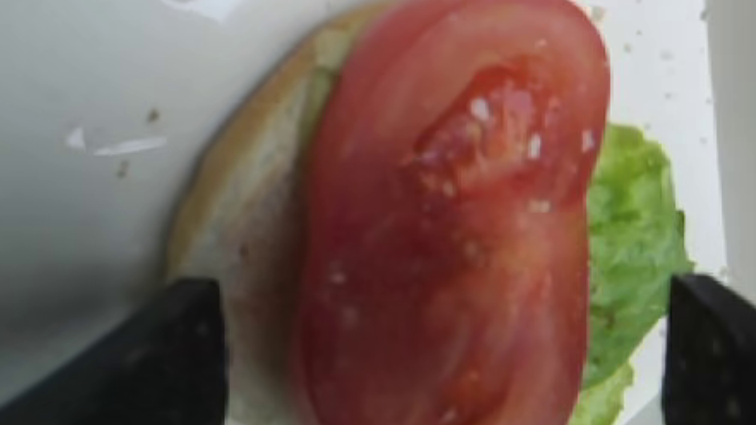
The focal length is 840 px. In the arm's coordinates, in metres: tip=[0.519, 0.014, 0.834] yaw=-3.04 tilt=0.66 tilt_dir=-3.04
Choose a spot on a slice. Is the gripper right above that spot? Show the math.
Slice: at (450, 242)
Where the gripper would land: (391, 295)
Error right in the image ≈ 0.013 m
Error up in the image ≈ 0.004 m
Image right, in the arm's axes = (cos(yaw), sin(yaw)) = (cos(-3.04), sin(-3.04)) = (-0.995, -0.101)
Image up, in the arm's axes = (-sin(yaw), cos(yaw)) = (0.101, -0.995)
Move = error right * image right + error up * image up = 0.013 * (-0.995, -0.101) + 0.004 * (0.101, -0.995) = (-0.013, -0.005) m
New position = tip + move = (0.519, 0.014) + (-0.013, -0.005) = (0.506, 0.009) m
Length of the move = sqrt((-0.013)^2 + (-0.005)^2) = 0.014 m
Lined up (within 0.02 m)? 0.014 < 0.02, so yes
